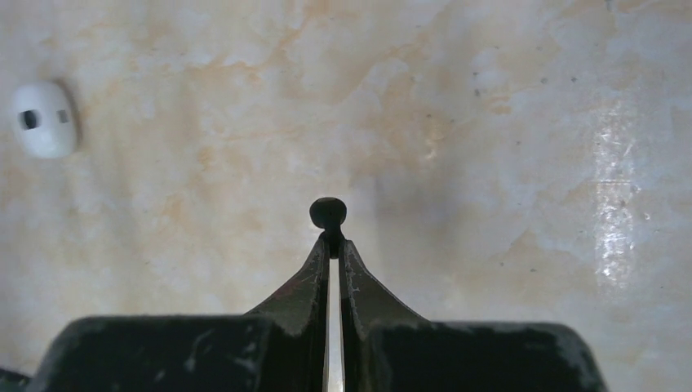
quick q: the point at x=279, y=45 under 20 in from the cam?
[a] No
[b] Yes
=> [b]
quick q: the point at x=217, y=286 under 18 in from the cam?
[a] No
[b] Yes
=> [b]
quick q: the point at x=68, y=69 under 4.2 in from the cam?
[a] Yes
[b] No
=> [b]
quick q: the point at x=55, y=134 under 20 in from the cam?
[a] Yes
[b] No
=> [a]
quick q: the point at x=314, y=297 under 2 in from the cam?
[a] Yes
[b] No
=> [b]
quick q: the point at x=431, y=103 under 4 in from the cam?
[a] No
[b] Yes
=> [a]
